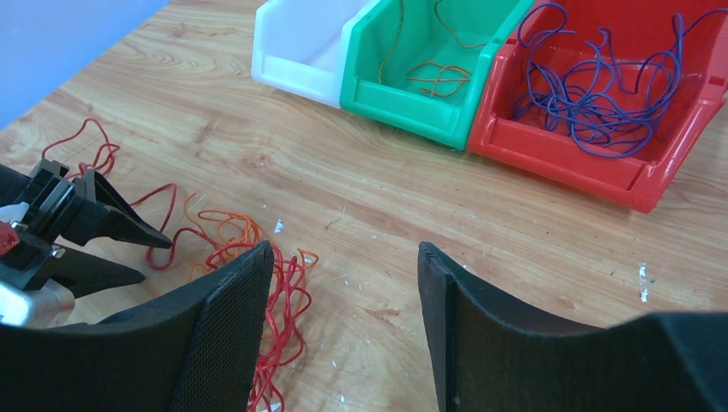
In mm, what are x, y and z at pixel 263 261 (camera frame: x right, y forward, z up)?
(-35, 134, -21)

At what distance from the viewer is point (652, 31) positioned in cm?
29.1

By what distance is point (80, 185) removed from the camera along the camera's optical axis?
223 millimetres

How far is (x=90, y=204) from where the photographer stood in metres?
0.218

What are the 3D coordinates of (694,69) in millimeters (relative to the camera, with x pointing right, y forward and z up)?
(211, 231, 84)

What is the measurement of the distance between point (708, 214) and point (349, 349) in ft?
0.810

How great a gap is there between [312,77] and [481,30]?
184 mm

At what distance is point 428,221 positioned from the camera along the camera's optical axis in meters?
0.277

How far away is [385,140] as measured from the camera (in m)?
0.333

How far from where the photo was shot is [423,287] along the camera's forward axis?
136mm

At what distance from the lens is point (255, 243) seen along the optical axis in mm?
299

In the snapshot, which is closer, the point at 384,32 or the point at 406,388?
the point at 406,388

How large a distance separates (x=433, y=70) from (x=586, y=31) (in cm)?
13.4

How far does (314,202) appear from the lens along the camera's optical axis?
310 mm

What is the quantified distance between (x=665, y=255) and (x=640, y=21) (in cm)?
19.2

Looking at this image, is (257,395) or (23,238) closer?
(23,238)

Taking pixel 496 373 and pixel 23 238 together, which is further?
pixel 23 238

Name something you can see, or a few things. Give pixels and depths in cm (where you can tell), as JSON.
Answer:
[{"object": "orange cable", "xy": [438, 77]}, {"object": "red bin", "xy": [558, 150], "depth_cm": 23.9}, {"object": "white bin", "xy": [300, 51], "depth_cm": 41.2}, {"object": "green bin", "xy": [403, 107], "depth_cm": 29.4}]
